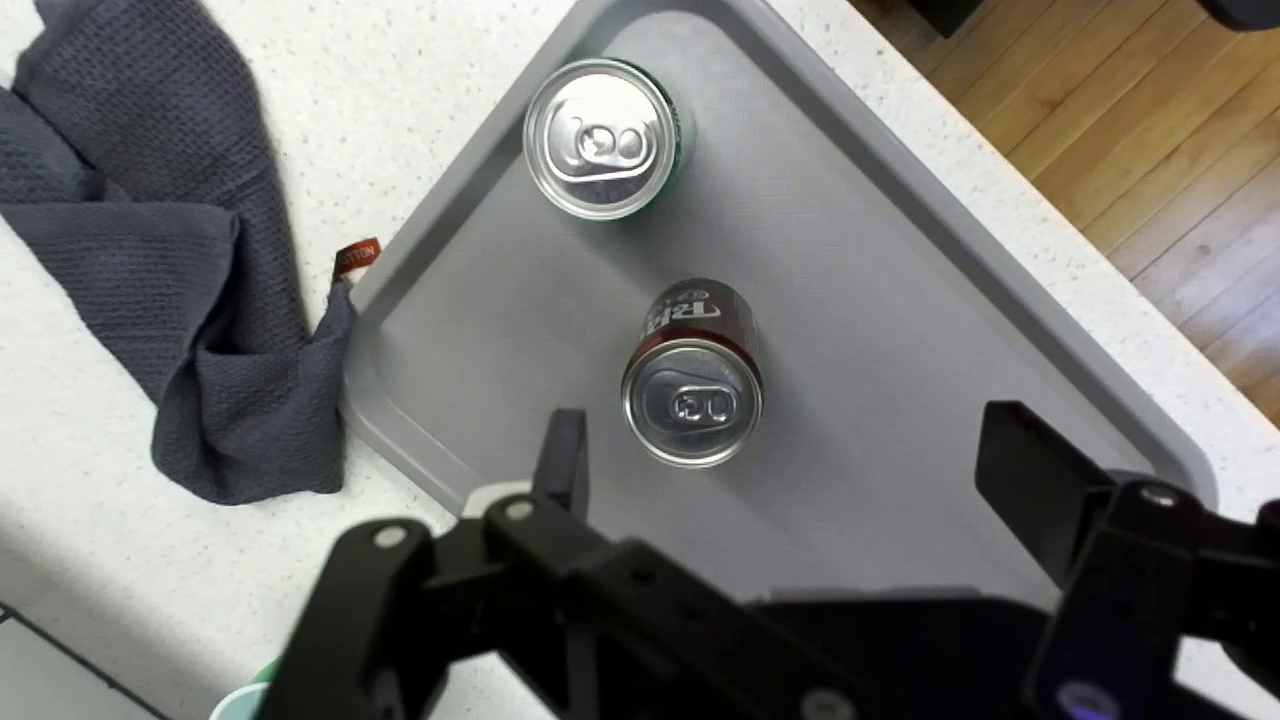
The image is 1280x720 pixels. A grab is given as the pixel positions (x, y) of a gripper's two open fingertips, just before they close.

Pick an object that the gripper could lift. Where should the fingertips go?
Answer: [[590, 33], [630, 238]]

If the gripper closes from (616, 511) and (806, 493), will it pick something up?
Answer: No

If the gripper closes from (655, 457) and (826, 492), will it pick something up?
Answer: No

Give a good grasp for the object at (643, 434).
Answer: [[605, 363], [783, 389]]

